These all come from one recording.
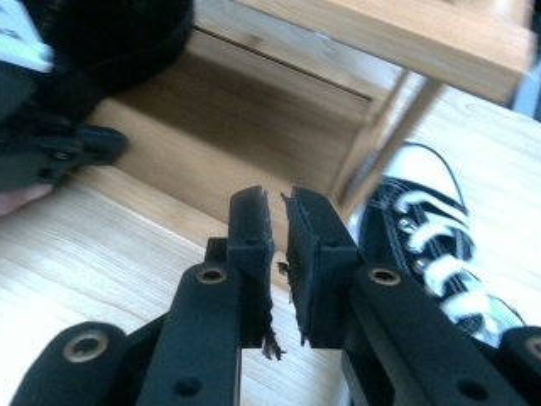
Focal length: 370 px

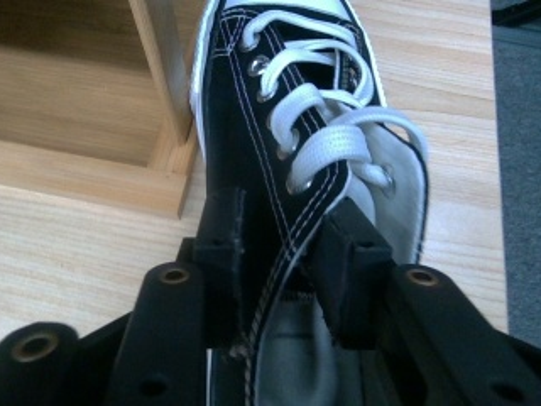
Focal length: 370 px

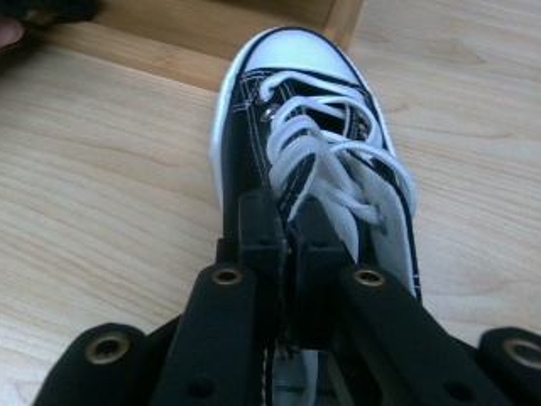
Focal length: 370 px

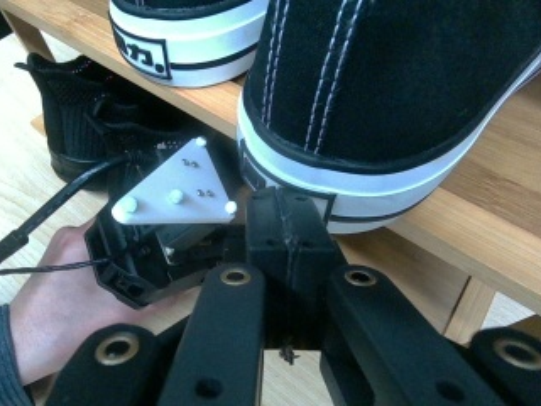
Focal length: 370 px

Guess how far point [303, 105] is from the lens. That's 109 mm.
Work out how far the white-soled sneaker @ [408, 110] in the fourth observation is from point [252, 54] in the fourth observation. They're about 81 mm apart.
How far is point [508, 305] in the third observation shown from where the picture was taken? Looks like 193 mm.
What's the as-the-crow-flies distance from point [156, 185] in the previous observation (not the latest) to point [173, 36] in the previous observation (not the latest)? Close to 118 mm.
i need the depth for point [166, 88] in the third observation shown Roughly 234 mm from the viewpoint.
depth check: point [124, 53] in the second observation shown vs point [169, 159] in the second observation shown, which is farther point [124, 53] in the second observation shown
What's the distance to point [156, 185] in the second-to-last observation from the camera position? Depth: 202 mm.
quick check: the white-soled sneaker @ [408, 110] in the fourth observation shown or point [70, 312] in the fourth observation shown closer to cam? the white-soled sneaker @ [408, 110] in the fourth observation shown
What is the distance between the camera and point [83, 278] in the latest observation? Its depth is about 221 mm.
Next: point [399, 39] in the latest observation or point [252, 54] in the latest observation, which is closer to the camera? Point [399, 39] in the latest observation is closer to the camera.
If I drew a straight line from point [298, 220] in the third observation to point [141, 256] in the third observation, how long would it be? Around 120 mm, point to point.
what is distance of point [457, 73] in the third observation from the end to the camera The depth is 223 mm.
